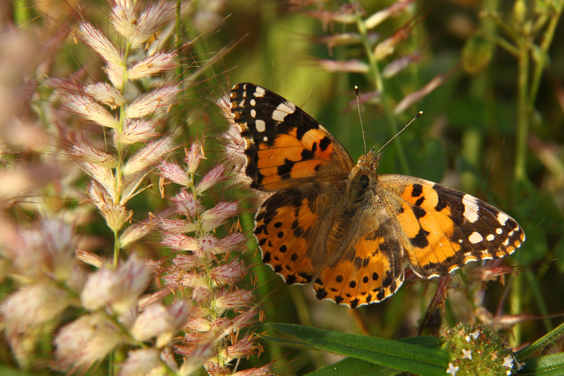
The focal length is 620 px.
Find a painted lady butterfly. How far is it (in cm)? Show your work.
Position in the image: (352, 209)
Opposite edges: (246, 157), (508, 254)
Span in pixels = √((508 − 246)² + (254 − 157)²) = 279 px
Physical span ≈ 5.9 cm
Depth = focal length × physical span / span in pixels = 620 × 5.9 / 279 = 13.1 cm
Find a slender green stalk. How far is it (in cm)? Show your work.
Position in the image: (120, 150)
Opposite edges: (115, 267), (127, 40)
Span in pixels = √((127 − 115)² + (267 − 40)²) = 227 px
Physical span ≈ 3.9 cm
Depth = focal length × physical span / span in pixels = 620 × 3.9 / 227 = 10.7 cm
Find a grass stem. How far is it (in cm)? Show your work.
Position in the image: (382, 93)
Opposite edges: (357, 12), (407, 173)
Span in pixels = √((407 − 357)² + (173 − 12)²) = 169 px
Physical span ≈ 4.0 cm
Depth = focal length × physical span / span in pixels = 620 × 4.0 / 169 = 14.7 cm
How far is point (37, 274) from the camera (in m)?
0.079
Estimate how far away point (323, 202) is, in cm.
14.0
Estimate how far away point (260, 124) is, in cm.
12.5
